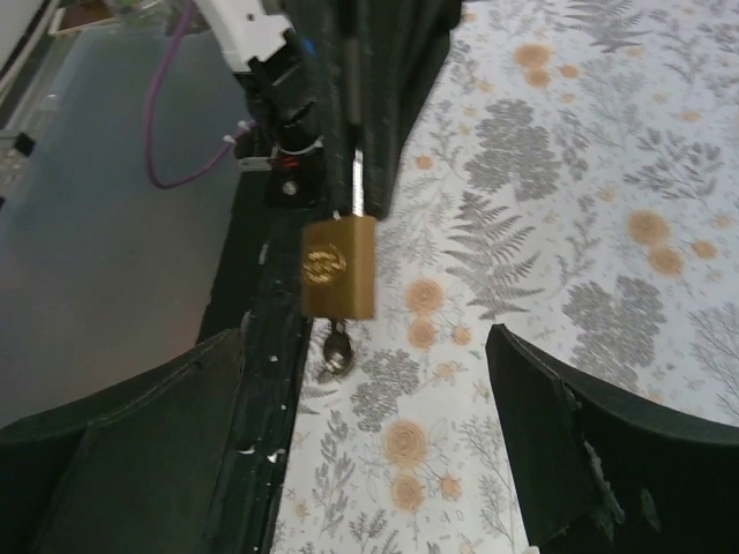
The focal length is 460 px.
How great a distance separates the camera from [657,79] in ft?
1.75

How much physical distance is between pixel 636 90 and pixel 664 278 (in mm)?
247

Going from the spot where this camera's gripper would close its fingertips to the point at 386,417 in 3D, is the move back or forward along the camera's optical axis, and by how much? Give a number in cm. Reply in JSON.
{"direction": "forward", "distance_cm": 28.0}

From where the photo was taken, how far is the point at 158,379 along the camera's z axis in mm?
100

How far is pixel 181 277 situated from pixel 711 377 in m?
0.55

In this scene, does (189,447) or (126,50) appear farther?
(126,50)

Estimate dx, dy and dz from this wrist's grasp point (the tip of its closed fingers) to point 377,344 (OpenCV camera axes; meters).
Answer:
(0.009, 0.044, 0.312)

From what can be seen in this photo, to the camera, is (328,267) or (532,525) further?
(328,267)

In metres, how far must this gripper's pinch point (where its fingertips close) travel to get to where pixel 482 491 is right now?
0.30

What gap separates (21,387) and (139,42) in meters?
0.59

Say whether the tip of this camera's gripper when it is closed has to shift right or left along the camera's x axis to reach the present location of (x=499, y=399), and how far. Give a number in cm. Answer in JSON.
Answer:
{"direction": "right", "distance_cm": 4.1}

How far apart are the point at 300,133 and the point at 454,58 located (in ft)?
0.80

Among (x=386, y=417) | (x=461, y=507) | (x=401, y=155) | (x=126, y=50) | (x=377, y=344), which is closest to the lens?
(x=401, y=155)

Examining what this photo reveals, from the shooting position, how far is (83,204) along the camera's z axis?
629 mm

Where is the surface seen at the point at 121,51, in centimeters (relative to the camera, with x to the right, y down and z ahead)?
(-42.5, -39.5, 76.7)

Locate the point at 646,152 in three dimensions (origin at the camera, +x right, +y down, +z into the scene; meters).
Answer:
(0.304, -0.142, 0.495)

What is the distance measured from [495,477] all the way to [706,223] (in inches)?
12.89

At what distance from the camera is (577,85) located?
1.811 ft

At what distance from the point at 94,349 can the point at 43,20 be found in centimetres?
73.3

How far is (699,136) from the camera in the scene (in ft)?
1.61

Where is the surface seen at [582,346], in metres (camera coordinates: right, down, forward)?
(0.199, 0.061, 0.422)

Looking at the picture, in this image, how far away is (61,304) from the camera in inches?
22.17

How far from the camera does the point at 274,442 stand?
44.1cm

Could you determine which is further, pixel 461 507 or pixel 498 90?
pixel 498 90

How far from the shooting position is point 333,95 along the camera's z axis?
126 mm

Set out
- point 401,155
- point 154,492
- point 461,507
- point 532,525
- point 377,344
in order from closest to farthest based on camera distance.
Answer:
point 154,492
point 532,525
point 401,155
point 461,507
point 377,344

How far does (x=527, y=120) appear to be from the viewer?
21.40 inches
